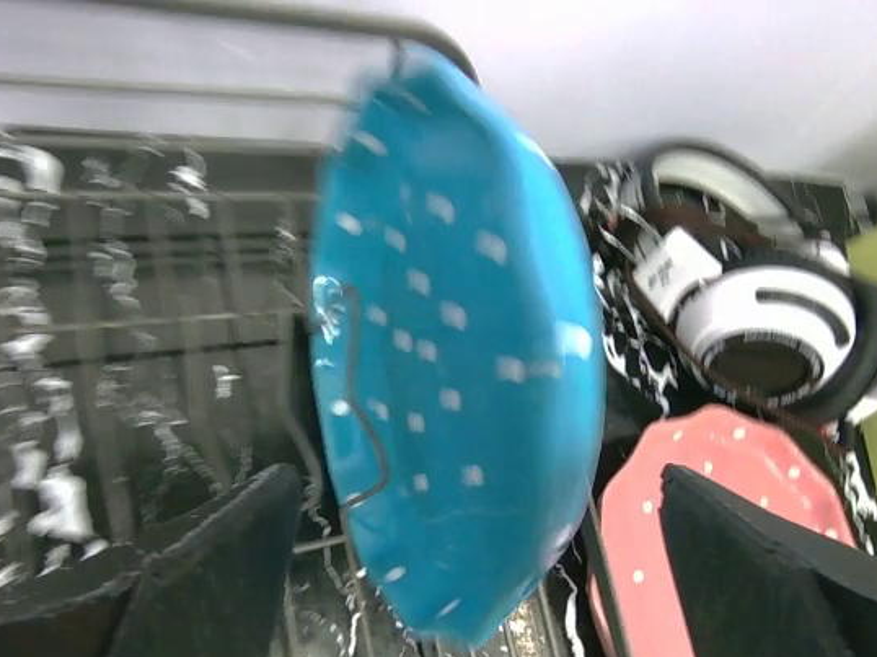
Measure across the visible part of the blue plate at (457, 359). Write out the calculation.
Real size ≈ 16.6 cm
Opposite edges: (453, 66), (463, 642)
Size in pixels = √((463 − 453)² + (642 − 66)²) = 576 px
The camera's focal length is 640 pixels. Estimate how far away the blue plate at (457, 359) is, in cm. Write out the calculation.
Depth = focal length × real size / size in pixels = 640 × 16.6 / 576 = 18.4 cm
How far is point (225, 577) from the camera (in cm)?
10.8
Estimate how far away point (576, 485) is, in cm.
15.9
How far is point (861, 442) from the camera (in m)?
0.466
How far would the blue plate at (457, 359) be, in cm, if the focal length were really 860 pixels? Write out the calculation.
Depth = focal length × real size / size in pixels = 860 × 16.6 / 576 = 24.8 cm
